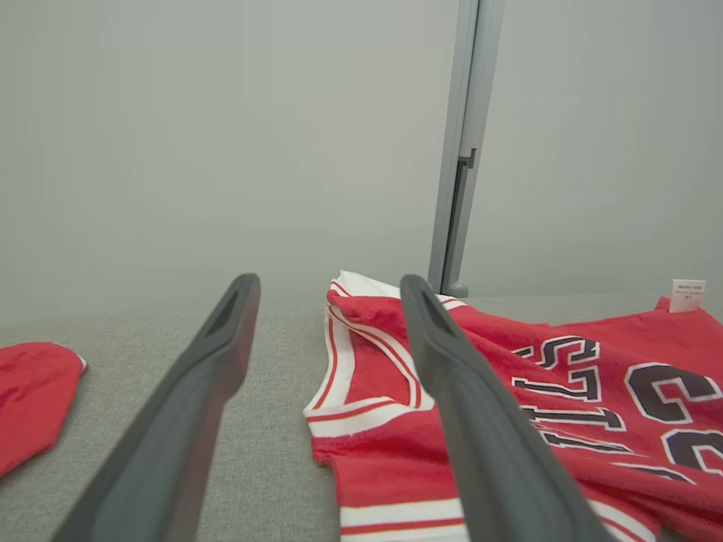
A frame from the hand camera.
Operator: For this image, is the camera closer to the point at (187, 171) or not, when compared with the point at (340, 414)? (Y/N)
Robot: N
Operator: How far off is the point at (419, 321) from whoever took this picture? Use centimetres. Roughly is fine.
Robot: Approx. 9 centimeters
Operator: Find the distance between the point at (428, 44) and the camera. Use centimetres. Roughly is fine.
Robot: Approx. 57 centimeters
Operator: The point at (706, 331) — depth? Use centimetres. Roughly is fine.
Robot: Approx. 33 centimeters
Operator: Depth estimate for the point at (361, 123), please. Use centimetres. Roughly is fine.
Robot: Approx. 60 centimeters
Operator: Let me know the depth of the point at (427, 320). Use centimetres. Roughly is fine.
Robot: Approx. 9 centimeters
